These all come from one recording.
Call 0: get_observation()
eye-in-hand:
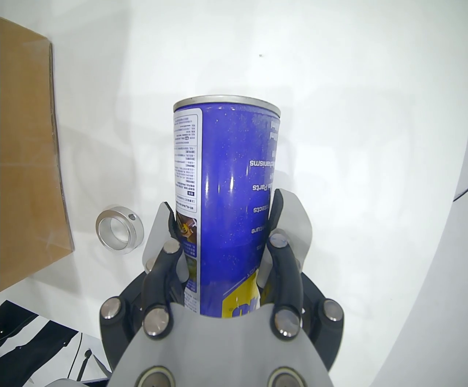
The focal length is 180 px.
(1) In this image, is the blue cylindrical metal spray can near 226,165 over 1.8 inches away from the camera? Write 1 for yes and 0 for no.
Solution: 1
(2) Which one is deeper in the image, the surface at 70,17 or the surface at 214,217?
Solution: The surface at 70,17.
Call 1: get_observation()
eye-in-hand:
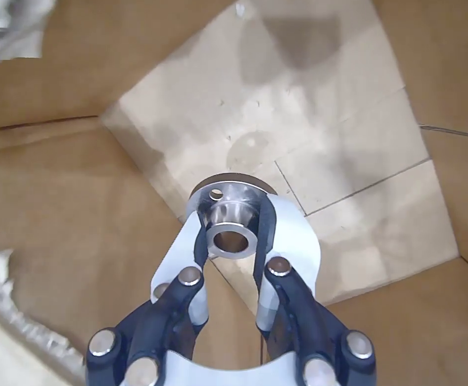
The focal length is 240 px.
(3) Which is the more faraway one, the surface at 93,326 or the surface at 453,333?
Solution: The surface at 453,333.
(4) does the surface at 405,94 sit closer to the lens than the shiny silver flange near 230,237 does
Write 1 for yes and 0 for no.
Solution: 0
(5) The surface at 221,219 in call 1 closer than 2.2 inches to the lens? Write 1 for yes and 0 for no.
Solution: 0
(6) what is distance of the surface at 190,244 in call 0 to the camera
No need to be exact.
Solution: 4 inches.
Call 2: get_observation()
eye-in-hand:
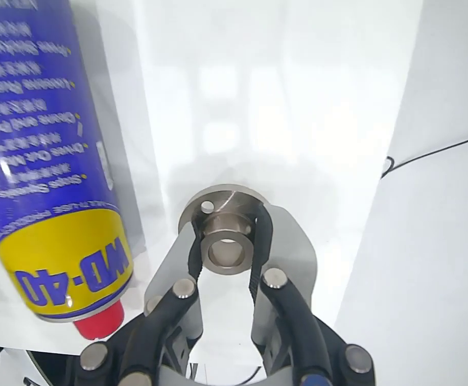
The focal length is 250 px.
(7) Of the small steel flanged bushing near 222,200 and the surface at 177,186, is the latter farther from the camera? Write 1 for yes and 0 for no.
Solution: 1
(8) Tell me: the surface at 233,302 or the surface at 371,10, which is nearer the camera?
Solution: The surface at 371,10.
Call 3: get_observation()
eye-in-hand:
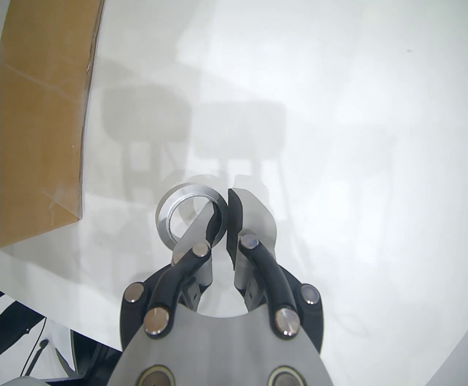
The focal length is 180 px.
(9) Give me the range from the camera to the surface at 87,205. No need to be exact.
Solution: 7 inches.
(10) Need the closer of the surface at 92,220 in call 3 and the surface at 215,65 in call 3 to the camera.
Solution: The surface at 215,65 in call 3.
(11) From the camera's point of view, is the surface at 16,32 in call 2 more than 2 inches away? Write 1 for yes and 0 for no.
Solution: 1
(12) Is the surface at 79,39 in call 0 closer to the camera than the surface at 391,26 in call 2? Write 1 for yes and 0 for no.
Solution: 0
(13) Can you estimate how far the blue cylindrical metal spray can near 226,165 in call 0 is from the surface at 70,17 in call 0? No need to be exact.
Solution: 9 inches.
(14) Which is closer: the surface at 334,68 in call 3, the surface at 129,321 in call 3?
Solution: The surface at 129,321 in call 3.
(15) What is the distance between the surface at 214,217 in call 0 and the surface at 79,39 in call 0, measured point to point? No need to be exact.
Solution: 9 inches.
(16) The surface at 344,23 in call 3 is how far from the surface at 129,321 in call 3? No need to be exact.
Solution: 8 inches.
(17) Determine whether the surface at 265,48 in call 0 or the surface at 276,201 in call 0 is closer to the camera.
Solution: The surface at 276,201 in call 0.
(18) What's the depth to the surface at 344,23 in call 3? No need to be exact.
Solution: 5 inches.
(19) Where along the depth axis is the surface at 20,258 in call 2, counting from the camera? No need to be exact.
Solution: 5 inches.
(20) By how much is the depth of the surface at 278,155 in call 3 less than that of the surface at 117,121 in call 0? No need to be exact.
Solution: 1 inch.
